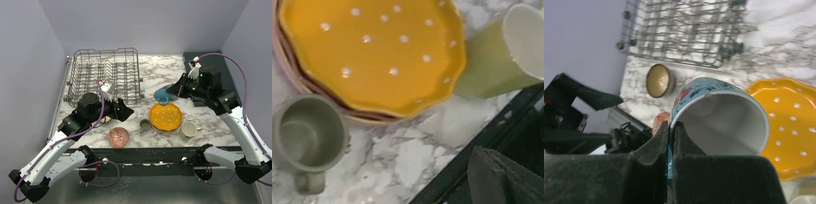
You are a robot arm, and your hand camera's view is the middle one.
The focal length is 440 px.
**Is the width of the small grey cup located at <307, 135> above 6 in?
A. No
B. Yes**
A

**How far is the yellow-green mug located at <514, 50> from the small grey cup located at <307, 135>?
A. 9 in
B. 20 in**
A

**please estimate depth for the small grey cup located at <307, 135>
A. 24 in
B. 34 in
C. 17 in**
C

